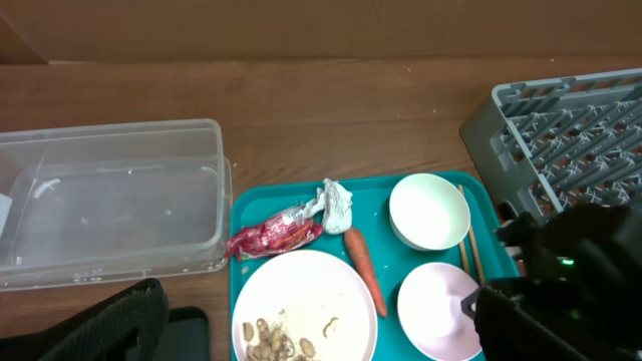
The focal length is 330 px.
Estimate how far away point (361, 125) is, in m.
0.598
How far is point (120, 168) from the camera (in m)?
0.513
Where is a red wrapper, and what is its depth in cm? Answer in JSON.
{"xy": [286, 232], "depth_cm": 47.2}
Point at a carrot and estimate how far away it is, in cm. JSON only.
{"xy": [353, 237], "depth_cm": 47.0}
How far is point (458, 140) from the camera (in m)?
0.599
